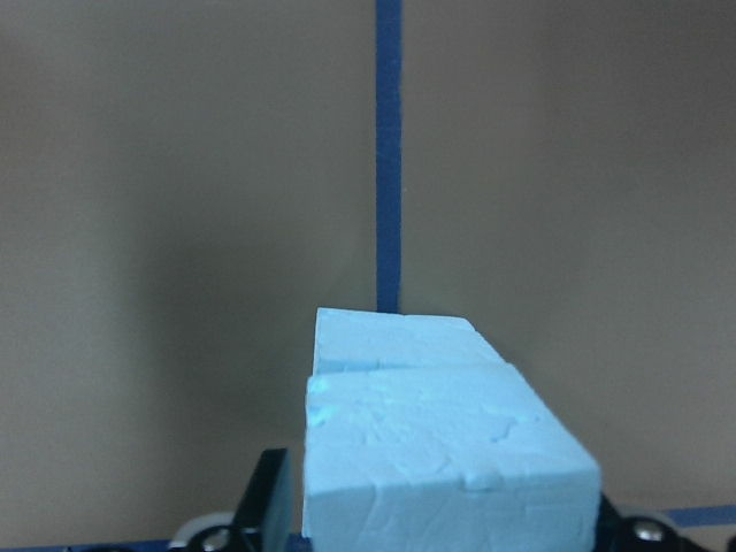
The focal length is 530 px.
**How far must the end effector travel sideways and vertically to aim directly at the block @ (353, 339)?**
1.9cm to the left / 3.2cm up.

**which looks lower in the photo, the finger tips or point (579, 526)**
Point (579, 526).

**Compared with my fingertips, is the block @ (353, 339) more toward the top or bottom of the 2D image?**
Top.

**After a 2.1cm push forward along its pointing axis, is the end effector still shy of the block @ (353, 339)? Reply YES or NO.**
YES.

